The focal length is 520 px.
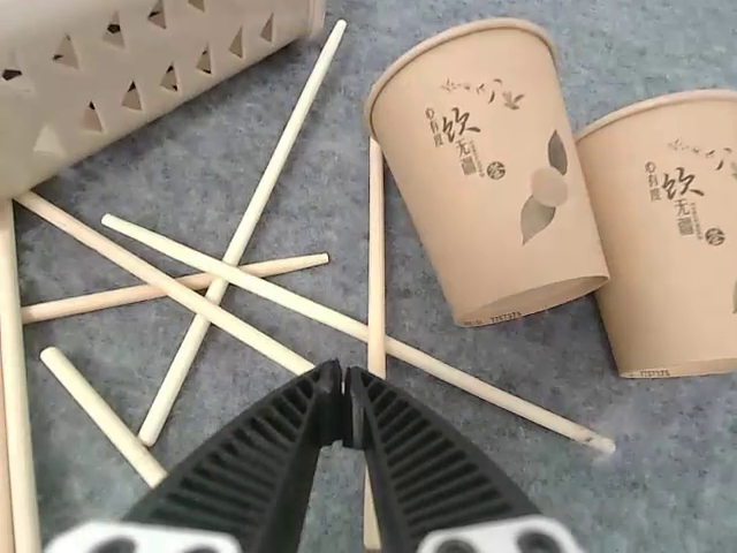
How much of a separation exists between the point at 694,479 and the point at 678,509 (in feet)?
0.046

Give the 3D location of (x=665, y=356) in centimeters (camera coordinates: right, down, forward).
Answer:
(9.1, 2.5, 16.7)

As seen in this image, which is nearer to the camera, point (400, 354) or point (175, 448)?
point (175, 448)

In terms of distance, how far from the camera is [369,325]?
18.9 centimetres

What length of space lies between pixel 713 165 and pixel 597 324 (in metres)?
0.073

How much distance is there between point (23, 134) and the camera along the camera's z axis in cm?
16.3

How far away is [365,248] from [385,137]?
44mm

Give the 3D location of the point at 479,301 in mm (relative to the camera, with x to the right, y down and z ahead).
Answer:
(31, 7, 162)

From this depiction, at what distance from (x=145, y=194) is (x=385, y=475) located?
6.13 inches

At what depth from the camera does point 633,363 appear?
0.583ft

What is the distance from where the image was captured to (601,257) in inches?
6.58

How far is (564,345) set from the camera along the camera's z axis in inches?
8.06

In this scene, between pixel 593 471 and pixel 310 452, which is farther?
pixel 593 471

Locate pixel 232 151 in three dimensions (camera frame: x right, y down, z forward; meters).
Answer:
(-0.061, -0.052, 0.215)

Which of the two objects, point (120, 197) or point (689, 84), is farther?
point (689, 84)

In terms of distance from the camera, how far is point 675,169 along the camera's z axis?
0.171 metres

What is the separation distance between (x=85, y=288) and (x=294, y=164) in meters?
0.092

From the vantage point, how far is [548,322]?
0.681 feet

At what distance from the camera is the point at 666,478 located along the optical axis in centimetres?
19.0

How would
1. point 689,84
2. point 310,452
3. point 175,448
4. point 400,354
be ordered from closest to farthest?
point 310,452 < point 175,448 < point 400,354 < point 689,84

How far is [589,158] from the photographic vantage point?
188mm

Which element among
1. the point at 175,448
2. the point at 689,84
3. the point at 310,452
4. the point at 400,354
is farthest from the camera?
the point at 689,84

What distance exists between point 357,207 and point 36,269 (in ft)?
0.386
